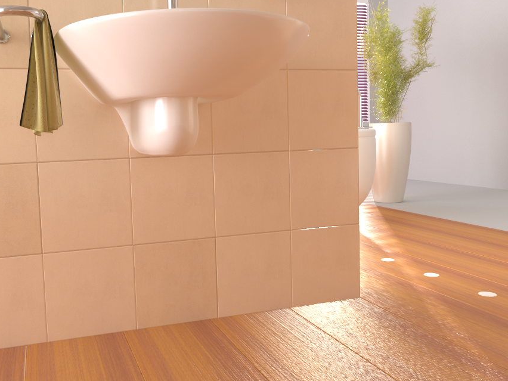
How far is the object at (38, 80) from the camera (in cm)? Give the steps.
Edges: (46, 11), (30, 129)
Real size ≈ 30.4 cm
Size in the image = √((46 - 30)² + (129 - 11)²) = 119 px
Focal length ≈ 530 px
Depth = focal length × real size / size in the image = 530 × 30.4 / 119 = 135.4 cm
